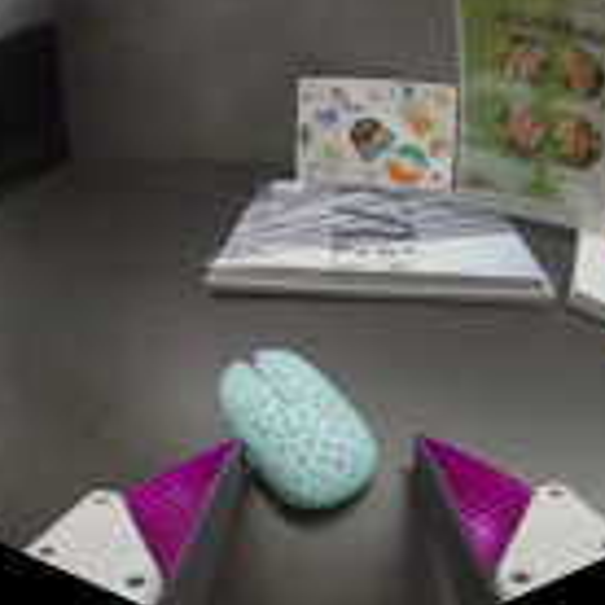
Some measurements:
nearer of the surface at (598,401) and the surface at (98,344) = surface at (598,401)
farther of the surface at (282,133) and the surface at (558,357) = surface at (282,133)
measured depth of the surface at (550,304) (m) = 0.29
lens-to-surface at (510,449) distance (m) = 0.19
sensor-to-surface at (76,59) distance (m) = 0.63
